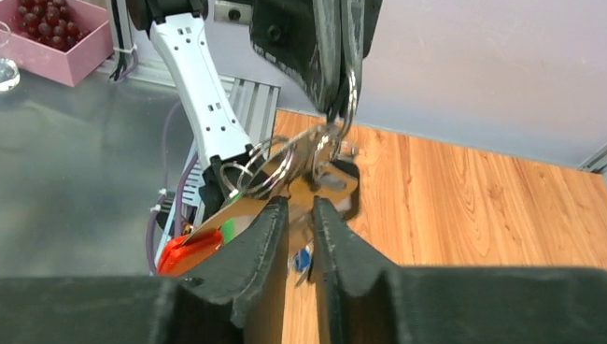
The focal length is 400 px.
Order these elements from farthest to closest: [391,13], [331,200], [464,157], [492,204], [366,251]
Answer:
[464,157] > [492,204] > [391,13] > [331,200] > [366,251]

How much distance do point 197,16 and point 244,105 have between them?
256mm

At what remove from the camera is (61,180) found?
0.587 metres

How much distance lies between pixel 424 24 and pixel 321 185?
2.010ft

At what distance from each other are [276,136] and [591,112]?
2.054ft

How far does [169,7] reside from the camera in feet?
1.605

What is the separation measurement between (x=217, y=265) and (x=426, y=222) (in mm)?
642

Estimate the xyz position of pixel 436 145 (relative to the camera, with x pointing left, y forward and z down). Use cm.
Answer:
(-26.6, 79.8, -5.3)

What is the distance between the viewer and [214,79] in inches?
19.64

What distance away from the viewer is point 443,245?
662mm

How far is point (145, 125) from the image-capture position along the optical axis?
26.74 inches

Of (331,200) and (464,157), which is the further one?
(464,157)

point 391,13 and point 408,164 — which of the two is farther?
point 408,164

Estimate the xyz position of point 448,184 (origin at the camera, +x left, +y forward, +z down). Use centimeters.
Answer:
(-26.9, 74.4, 2.3)

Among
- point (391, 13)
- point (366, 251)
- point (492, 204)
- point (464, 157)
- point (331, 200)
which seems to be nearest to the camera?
point (366, 251)

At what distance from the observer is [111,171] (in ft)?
2.015

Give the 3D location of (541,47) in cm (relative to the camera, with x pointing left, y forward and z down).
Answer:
(-40.9, 67.8, -21.5)

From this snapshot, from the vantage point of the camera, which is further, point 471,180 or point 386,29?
point 471,180

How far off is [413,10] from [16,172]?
65.9 centimetres

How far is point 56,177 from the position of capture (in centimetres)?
58.9

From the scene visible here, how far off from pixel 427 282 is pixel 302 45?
0.141m

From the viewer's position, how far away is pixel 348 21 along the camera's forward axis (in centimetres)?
13.2

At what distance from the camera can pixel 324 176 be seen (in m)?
0.140
